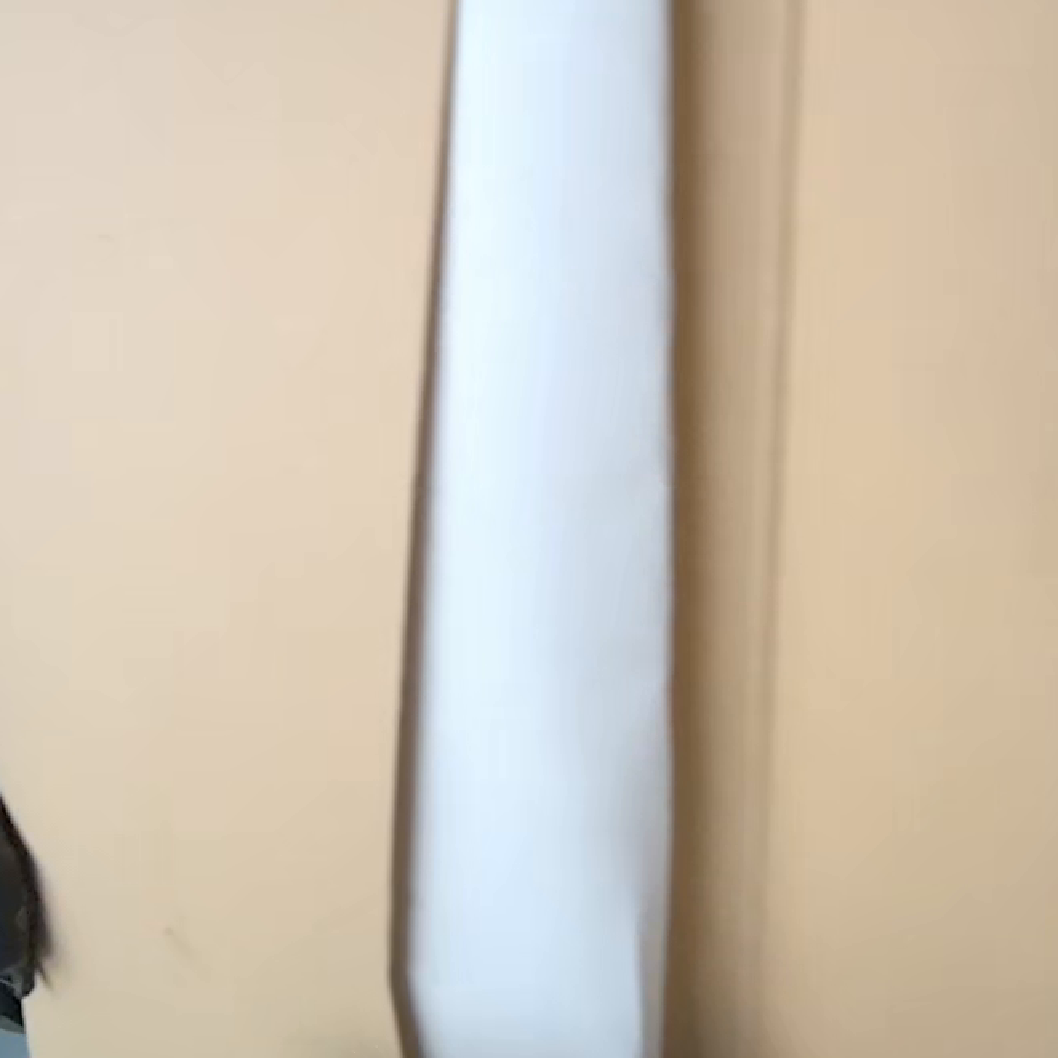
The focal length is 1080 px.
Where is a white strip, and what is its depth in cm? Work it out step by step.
Pixel: (545, 498)
Edges: (419, 614), (670, 614)
Apparent span = 670 - 419 = 251 px
Real span ≈ 1.8 cm
Depth = focal length × real span / apparent span = 1080 × 1.8 / 251 = 7.7 cm
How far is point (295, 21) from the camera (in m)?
0.07
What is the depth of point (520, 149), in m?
0.07
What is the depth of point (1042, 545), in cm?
5.8
